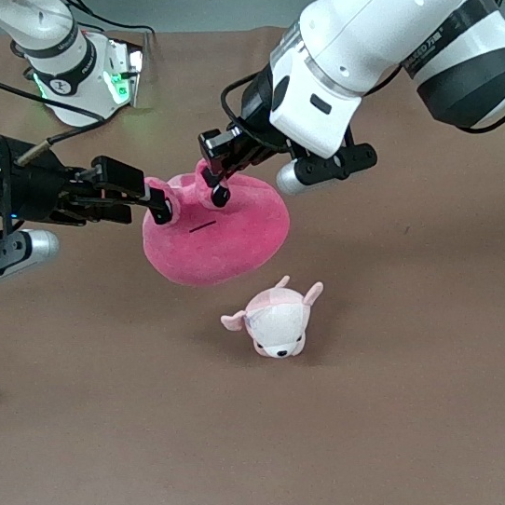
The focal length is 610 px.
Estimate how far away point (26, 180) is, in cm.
55.0
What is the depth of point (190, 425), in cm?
107.5
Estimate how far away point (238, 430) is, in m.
1.067
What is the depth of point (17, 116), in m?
1.295
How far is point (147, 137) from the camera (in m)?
1.281
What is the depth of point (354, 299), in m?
1.148
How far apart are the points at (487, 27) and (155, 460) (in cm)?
84.6
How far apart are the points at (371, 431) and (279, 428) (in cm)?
16.0
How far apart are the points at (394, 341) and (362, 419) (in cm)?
15.5
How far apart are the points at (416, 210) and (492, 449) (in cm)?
47.8
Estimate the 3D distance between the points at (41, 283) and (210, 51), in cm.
62.4
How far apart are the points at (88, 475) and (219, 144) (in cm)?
69.9
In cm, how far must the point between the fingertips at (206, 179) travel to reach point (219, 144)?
10.9
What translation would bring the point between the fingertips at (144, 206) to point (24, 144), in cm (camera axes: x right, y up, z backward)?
-6.7, 3.2, 14.0
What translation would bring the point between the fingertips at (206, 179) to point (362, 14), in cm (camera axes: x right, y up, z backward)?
16.7, 7.5, 23.6
